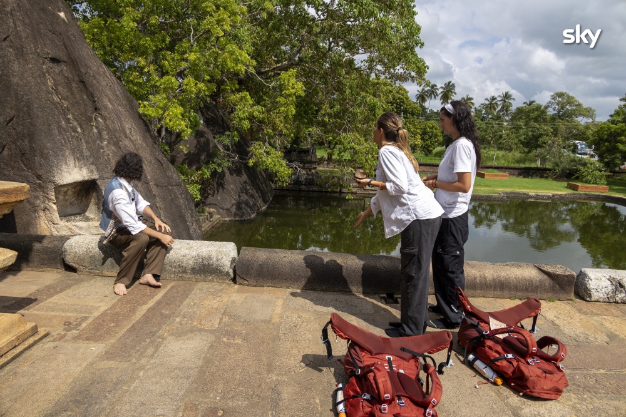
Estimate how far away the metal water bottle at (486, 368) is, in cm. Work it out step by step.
Opposite edges: (468, 356), (502, 384)
Physical size ≈ 29.0 cm
Size in pixels = √((502 − 468)² + (384 − 356)²) = 44 px
Focal length ≈ 400 px
Distance = focal length × physical size / size in pixels = 400 × 29.0 / 44 = 263.6 cm
